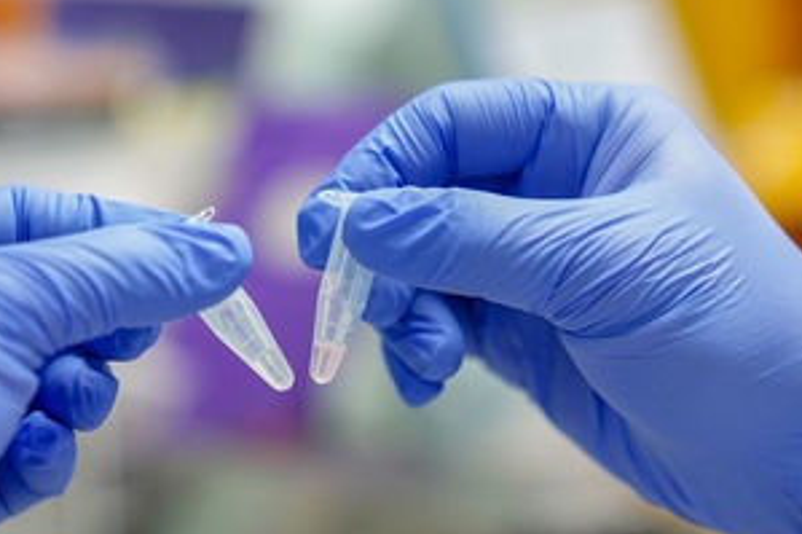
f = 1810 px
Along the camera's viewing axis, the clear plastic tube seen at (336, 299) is 37.0 cm out.
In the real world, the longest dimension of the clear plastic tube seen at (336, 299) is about 3.9 cm.
